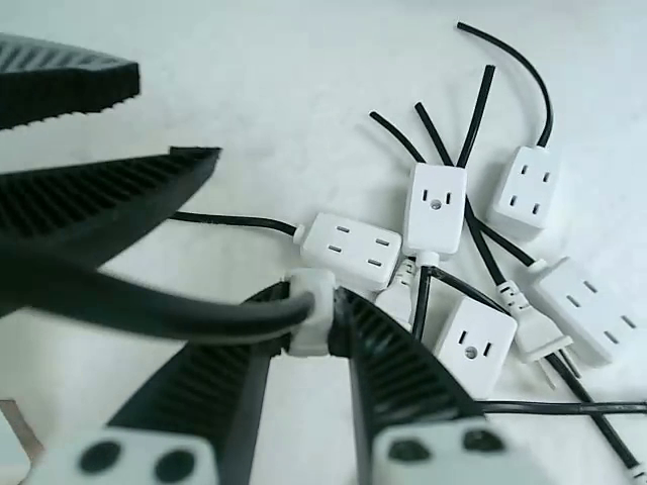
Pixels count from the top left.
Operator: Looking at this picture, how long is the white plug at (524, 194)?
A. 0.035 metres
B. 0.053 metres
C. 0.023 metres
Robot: B.
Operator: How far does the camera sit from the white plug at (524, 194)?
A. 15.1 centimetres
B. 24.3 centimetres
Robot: B.
